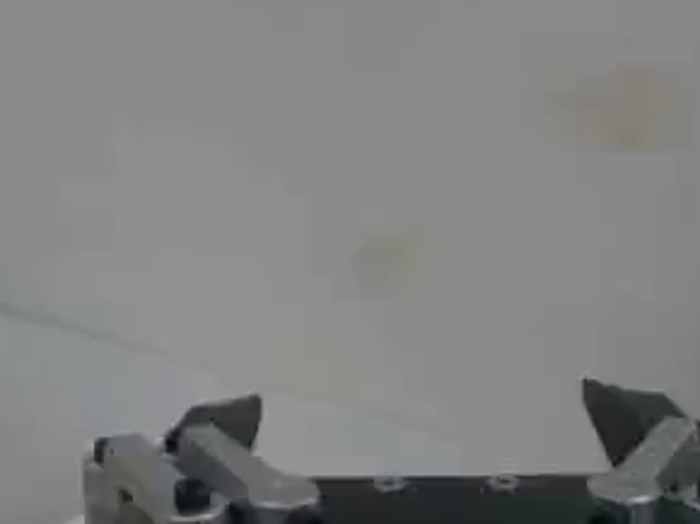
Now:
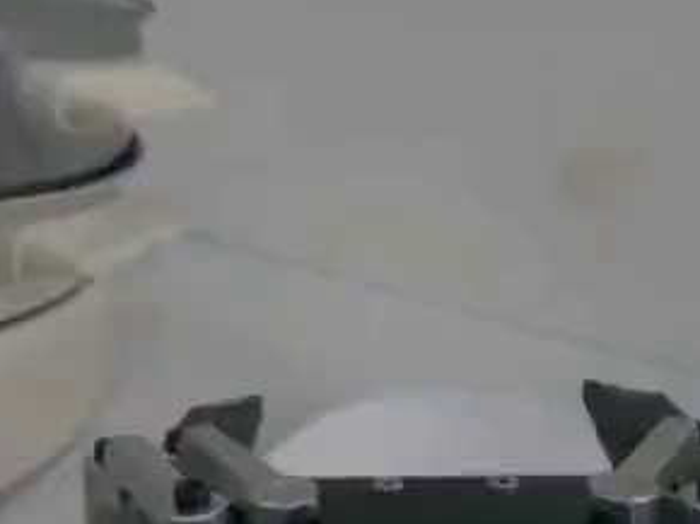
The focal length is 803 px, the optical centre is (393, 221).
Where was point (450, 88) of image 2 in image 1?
[250, 172]
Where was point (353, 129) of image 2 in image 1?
[155, 207]
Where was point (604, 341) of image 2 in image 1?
[394, 417]
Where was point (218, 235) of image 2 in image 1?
[15, 306]
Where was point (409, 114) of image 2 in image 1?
[210, 196]
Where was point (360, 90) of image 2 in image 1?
[163, 170]
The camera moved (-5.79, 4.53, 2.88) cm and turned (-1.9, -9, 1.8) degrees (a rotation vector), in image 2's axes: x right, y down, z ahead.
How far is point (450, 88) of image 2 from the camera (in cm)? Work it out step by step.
In image 1: (250, 172)
Lens distortion: small
Without the rotation = (250, 172) rotated by (1.9, 9, -1.8) degrees = (376, 149)
Shift in x = 376 - 450 = -74 px
Pixels from centre = 376 - 393 = -17 px
Depth = (focal length * move right - pixels from centre * move ahead) / shift = (803 * (-5.79) - (-17) * 2.88) / (-74) = (-4649.37 - (-48.96)) / (-74) = -4600.41 / (-74) = 62.2 cm
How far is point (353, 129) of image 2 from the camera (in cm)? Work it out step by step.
In image 1: (155, 207)
Lens distortion: small
Without the rotation = (155, 207) rotated by (1.9, 9, -1.8) degrees = (286, 186)
Shift in x = 286 - 353 = -67 px
Pixels from centre = 286 - 393 = -107 px
Depth = (focal length * move right - pixels from centre * move ahead) / shift = (803 * (-5.79) - (-107) * 2.88) / (-67) = (-4649.37 - (-308.16)) / (-67) = -4341.21 / (-67) = 64.8 cm
